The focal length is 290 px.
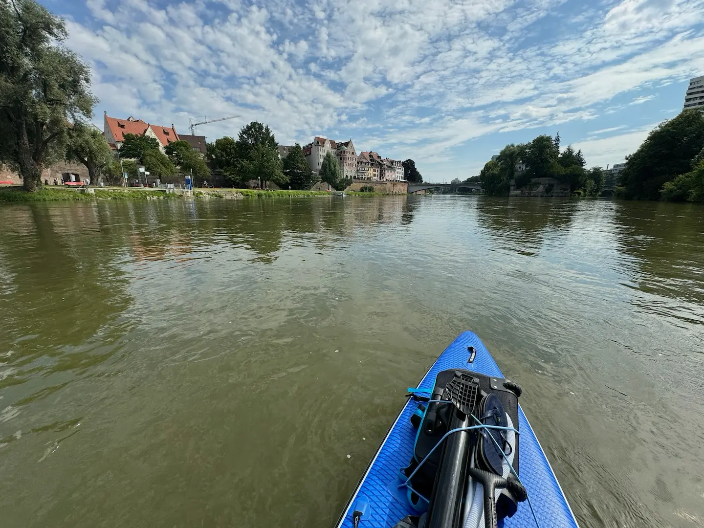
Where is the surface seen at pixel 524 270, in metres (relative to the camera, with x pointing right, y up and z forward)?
(5.65, -0.20, 9.50)

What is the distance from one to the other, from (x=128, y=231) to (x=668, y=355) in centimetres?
2062

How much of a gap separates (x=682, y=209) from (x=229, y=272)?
47445mm

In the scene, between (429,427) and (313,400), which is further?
(313,400)

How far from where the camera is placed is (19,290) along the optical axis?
6977 millimetres

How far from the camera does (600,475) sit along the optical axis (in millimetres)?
2799

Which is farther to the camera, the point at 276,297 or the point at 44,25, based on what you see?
the point at 44,25

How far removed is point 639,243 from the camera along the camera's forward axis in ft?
46.1

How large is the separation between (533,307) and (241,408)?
6329 millimetres

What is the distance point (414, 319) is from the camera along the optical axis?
5.99m

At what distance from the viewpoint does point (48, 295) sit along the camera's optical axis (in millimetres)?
6723

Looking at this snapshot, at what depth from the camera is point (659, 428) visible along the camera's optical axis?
11.0 feet

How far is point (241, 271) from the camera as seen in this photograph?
8883mm

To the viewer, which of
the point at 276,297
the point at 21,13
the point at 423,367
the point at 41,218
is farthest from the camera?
the point at 21,13

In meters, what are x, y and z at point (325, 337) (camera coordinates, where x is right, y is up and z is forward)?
(-0.48, -1.32, 5.20)

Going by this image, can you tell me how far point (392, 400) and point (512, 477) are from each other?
5.94ft

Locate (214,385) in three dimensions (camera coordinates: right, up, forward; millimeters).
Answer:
(-1857, -1652, 3922)

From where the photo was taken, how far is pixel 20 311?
5.88 m

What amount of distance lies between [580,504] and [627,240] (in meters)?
17.5

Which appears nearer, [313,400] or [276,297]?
[313,400]

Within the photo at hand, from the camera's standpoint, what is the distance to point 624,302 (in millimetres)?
6875

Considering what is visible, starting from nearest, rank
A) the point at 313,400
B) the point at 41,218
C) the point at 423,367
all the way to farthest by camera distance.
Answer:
the point at 313,400 → the point at 423,367 → the point at 41,218

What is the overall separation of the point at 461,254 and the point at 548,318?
5947 mm
